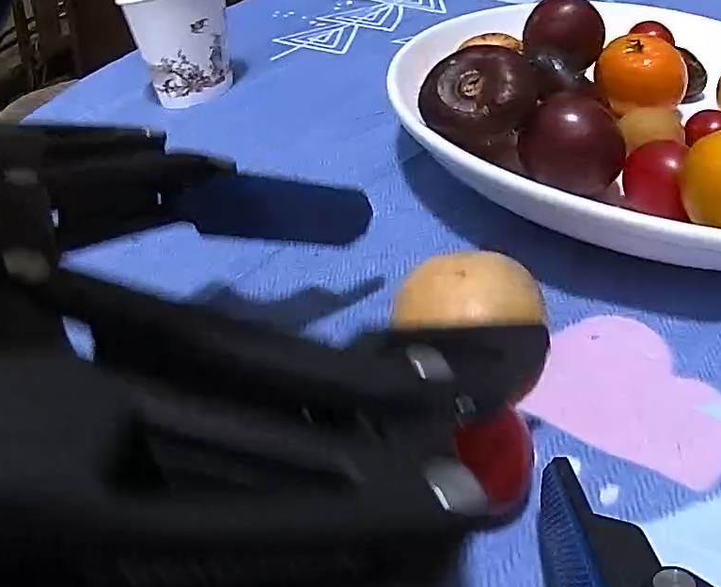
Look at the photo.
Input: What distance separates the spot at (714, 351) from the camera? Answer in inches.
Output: approximately 6.1 in
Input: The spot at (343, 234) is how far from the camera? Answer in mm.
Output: approximately 177 mm
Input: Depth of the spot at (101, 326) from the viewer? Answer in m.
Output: approximately 0.076 m
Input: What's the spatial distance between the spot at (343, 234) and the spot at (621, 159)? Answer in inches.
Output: approximately 3.9 in
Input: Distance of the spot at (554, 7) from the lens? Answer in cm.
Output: approximately 23.4 cm
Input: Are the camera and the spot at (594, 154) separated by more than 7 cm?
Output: yes
